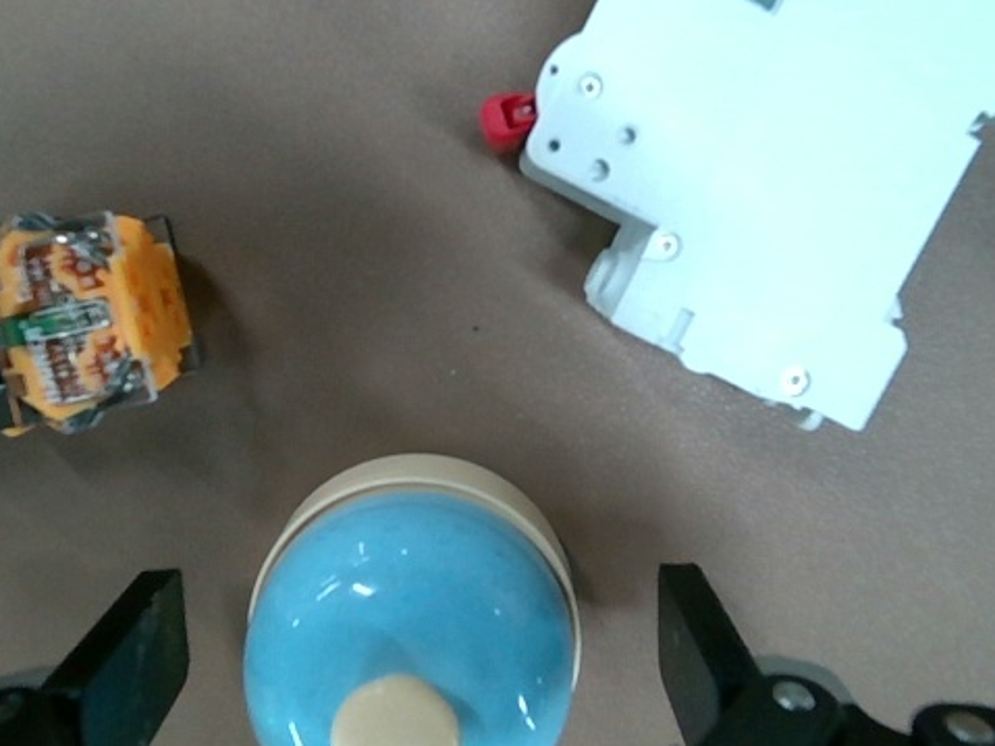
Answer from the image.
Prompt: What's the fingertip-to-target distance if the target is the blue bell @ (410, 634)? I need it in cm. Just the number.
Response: 3.8

